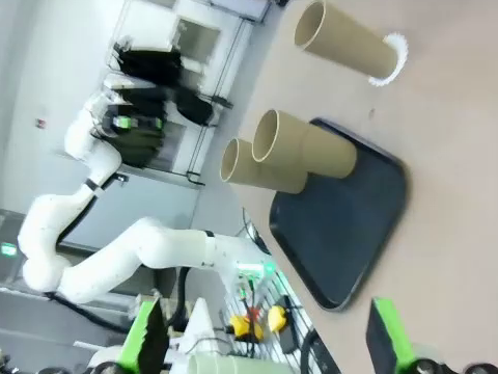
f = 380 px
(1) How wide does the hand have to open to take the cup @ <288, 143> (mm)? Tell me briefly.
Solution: The true width of the cup @ <288, 143> is 70 mm.
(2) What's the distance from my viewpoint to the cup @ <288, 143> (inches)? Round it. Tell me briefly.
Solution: The distance from the camera to the cup @ <288, 143> is 21 in.
